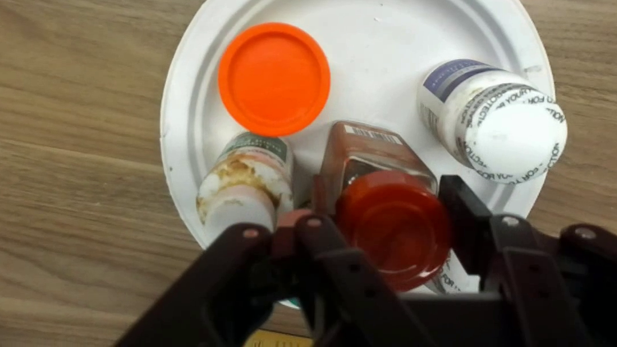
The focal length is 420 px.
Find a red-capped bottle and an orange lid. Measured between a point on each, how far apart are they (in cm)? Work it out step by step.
Red-capped bottle: pixel (366, 147), depth ≈ 19.1 cm
Orange lid: pixel (275, 80), depth ≈ 18.9 cm
Offset in the image plane ≈ 5.1 cm
Depth offset = 19.1 - 18.9 = 0.2 cm
Straight-line distance = √(offset in the image plane² + depth offset²) = √(5.1² + 0.2²) = 5.1 cm
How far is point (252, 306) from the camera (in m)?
0.116
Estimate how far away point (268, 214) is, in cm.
16.4
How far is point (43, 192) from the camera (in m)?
0.254
